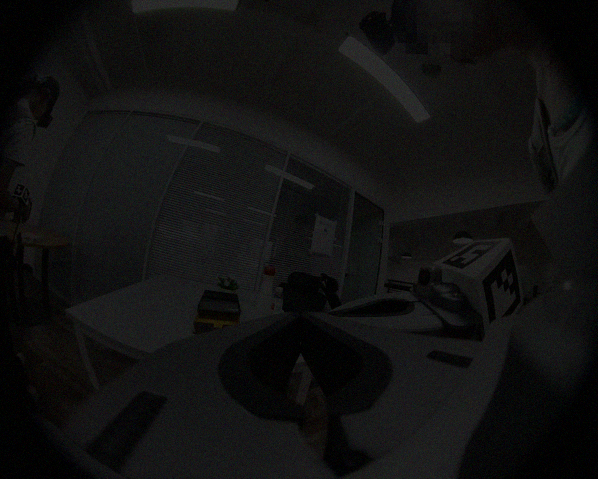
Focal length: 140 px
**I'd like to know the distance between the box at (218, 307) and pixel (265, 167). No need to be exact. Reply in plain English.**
Best guess: 57 in.

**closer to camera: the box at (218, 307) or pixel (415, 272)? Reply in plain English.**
The box at (218, 307), by the look of it.

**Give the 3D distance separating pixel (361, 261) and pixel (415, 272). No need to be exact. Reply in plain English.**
~133 in

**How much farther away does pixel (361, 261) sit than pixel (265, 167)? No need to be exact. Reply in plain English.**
25 in more distance.

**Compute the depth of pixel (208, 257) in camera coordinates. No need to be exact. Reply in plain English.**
Roughly 47 in.

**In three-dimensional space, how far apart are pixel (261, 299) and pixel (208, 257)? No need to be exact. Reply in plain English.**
The distance is about 28 in.

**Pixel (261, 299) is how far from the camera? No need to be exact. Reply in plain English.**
It's roughly 35 in from the lens.

